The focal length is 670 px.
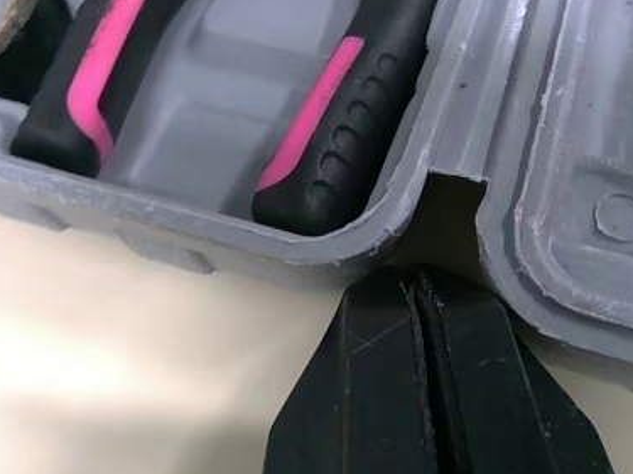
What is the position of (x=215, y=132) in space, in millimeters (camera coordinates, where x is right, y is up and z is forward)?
(-16, 16, 106)

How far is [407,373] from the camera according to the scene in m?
0.069

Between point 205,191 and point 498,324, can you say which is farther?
point 205,191

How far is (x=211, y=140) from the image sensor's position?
105 mm

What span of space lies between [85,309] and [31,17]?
5.0 cm

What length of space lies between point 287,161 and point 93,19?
0.041m

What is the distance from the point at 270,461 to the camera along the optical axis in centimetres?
6.2

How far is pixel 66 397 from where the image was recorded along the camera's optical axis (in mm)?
102

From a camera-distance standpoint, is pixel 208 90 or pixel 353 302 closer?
pixel 353 302

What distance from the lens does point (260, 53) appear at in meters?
0.110

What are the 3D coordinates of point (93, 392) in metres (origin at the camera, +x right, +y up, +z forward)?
(-0.033, -0.023, 0.101)

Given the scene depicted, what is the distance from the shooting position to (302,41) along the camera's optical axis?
11.0 cm

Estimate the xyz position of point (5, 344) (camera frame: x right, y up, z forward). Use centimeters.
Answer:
(-4.8, -1.7, 10.6)

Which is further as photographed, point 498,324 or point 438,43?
point 438,43

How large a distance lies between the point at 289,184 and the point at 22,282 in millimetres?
49

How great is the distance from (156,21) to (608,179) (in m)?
0.076

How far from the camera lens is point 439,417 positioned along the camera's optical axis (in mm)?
67

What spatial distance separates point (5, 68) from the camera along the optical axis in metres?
0.111

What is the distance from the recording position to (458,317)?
79mm

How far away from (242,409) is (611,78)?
77 mm

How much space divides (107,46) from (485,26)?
0.190 feet
